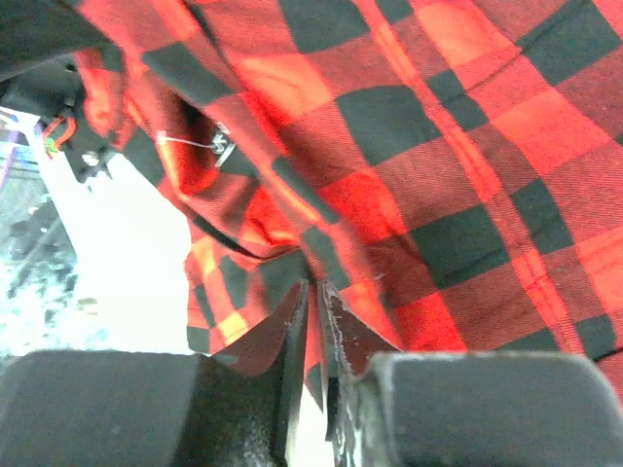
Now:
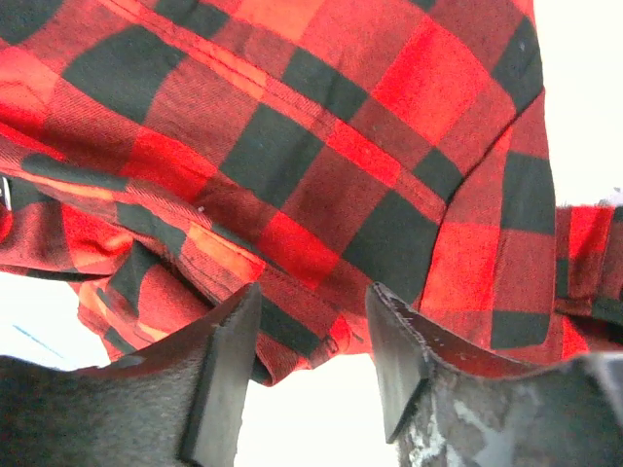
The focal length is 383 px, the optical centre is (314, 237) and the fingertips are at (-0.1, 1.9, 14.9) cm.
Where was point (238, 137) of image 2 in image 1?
[443, 217]
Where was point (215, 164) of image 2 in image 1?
[408, 227]
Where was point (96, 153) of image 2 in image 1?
[310, 165]
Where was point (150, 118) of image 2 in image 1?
[381, 165]
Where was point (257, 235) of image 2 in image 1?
[407, 301]
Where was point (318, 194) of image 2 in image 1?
[479, 295]
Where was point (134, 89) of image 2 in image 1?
[386, 140]
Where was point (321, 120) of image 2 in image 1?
[521, 242]
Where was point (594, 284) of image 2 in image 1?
out of view
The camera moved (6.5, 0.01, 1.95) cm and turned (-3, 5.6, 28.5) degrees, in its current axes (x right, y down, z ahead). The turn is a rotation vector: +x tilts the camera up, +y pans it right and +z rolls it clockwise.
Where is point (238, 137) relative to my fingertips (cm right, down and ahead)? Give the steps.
In image 1: (443, 217)
Lens distortion: small
With the camera's turn undone = (443, 217) rotated by (3, -5.6, -28.5) degrees = (376, 149)
Parallax in x = 376 - 238 = 138 px
Pixels from centre = 376 - 314 = 62 px
Depth = (focal length * move right - pixels from centre * move ahead) / parallax = (383 * 6.5 - 62 * 1.95) / 138 = (2489.5 - 120.9) / 138 = 2368.6 / 138 = 17.2 cm
Right of the camera = (x - centre x) * depth / focal length = (238 - 314) * 17.2 / 383 = -3.4 cm
Down from the camera = (y - centre y) * depth / focal length = (137 - 237) * 17.2 / 383 = -4.5 cm
From the fingertips = (right, down, depth) - fingertips = (-3.4, -4.5, 17.2) - (-0.1, 1.9, 14.9) = (-3.3, -6.4, 2.3) cm
Would the fingertips close on that exact spot? no
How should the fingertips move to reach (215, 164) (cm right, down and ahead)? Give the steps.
In image 1: (408, 227)
Lens distortion: small
With the camera's turn undone = (408, 227) rotated by (3, -5.6, -28.5) degrees = (350, 174)
Parallax in x = 350 - 215 = 135 px
Pixels from centre = 350 - 314 = 36 px
Depth = (focal length * move right - pixels from centre * move ahead) / parallax = (383 * 6.5 - 36 * 1.95) / 135 = (2489.5 - 70.2) / 135 = 2419.3 / 135 = 17.9 cm
Right of the camera = (x - centre x) * depth / focal length = (215 - 314) * 17.9 / 383 = -4.6 cm
Down from the camera = (y - centre y) * depth / focal length = (164 - 237) * 17.9 / 383 = -3.4 cm
From the fingertips = (right, down, depth) - fingertips = (-4.6, -3.4, 17.9) - (-0.1, 1.9, 14.9) = (-4.5, -5.3, 3.0) cm
Would the fingertips close on that exact spot? no
